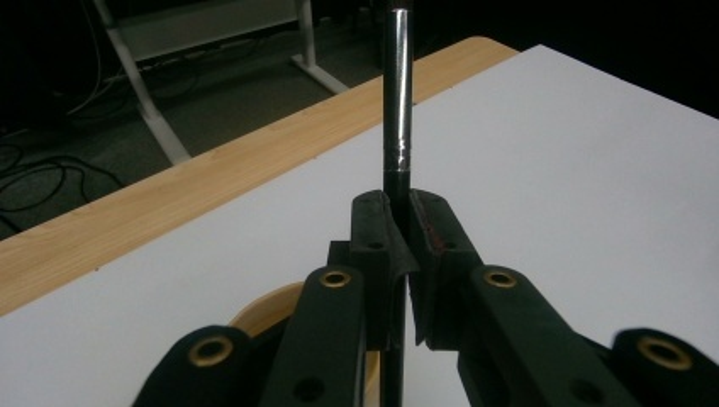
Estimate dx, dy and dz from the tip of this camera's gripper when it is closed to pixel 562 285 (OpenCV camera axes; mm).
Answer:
(141, 54, 160)

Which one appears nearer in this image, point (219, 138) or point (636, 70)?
point (636, 70)

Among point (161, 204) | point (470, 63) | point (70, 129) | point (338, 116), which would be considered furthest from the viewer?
point (70, 129)

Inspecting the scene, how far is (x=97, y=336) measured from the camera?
0.24 meters

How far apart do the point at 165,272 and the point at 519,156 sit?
0.33 meters

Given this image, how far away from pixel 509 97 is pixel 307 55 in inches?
58.18

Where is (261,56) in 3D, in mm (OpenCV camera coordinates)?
(-508, -763, 1903)

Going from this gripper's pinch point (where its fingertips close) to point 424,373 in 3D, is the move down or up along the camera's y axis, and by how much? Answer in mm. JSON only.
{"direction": "down", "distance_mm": 99}

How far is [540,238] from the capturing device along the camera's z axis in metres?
0.30

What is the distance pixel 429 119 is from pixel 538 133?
11.6 centimetres

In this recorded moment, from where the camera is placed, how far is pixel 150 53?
4.537 ft

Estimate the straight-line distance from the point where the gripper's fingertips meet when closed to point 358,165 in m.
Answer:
0.24

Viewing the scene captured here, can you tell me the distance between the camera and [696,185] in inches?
13.55

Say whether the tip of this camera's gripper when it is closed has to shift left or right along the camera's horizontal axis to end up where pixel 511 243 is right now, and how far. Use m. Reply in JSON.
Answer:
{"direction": "right", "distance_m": 0.113}

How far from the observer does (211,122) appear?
1.52 m

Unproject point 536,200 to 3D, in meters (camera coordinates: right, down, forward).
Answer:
(0.158, -0.003, 0.329)

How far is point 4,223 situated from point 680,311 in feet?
5.38

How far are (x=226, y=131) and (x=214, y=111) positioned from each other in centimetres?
16.4

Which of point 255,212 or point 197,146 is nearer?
point 255,212

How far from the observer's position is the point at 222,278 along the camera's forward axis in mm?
270

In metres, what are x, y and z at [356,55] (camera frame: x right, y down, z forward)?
(-0.016, -0.782, 1.930)

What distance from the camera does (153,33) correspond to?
1.34 meters

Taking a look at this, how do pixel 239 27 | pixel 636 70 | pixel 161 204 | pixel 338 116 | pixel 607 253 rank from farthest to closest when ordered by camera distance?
pixel 239 27 → pixel 636 70 → pixel 338 116 → pixel 161 204 → pixel 607 253

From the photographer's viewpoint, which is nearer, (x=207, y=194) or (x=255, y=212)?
(x=255, y=212)

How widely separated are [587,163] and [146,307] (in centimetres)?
40.5

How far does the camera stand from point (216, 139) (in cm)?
144.7

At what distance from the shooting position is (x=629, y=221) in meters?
0.32
